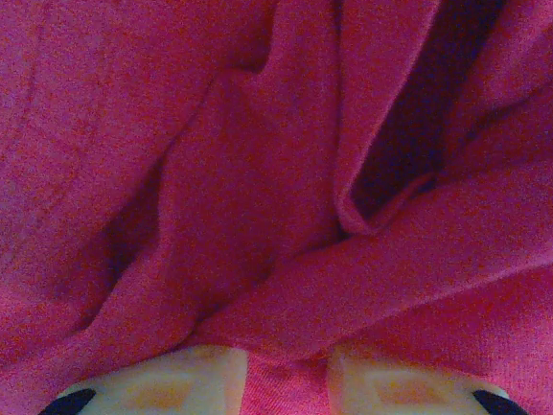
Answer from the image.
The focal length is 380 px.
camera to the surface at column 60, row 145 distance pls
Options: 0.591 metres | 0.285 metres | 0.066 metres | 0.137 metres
0.066 metres
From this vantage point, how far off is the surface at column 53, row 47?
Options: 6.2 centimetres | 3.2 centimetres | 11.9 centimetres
6.2 centimetres
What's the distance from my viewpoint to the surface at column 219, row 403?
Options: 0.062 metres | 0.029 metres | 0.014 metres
0.062 metres
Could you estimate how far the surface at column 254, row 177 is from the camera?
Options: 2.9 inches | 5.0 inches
2.9 inches
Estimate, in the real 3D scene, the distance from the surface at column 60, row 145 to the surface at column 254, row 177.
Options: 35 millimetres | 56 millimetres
35 millimetres
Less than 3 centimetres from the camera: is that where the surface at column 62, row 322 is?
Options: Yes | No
No
